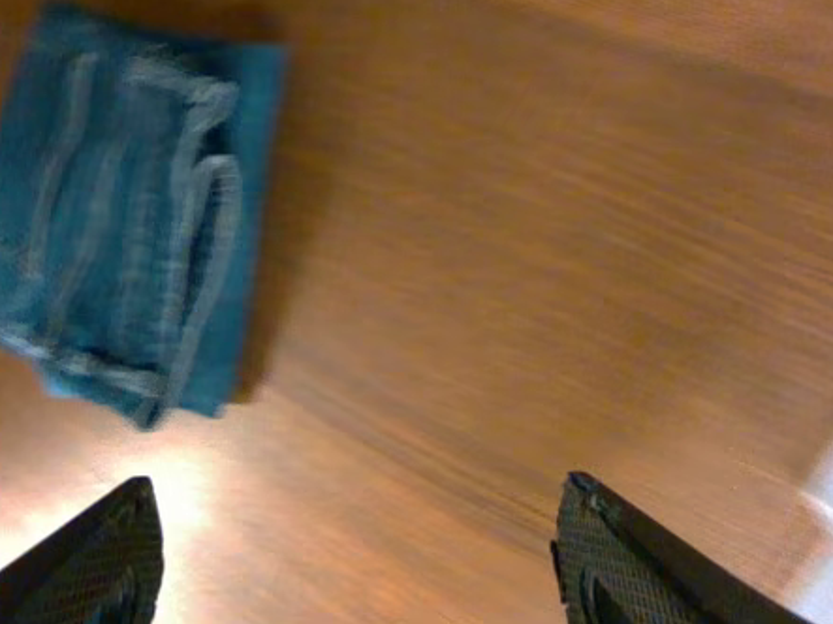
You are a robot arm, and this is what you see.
To center the gripper on the garment at (110,250), go left or right? left
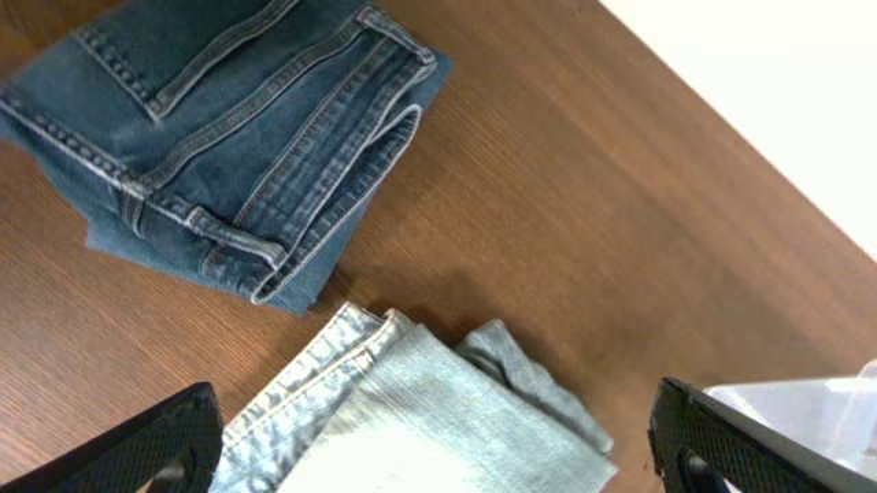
To center the gripper on the garment at (214,117), go left or right? left
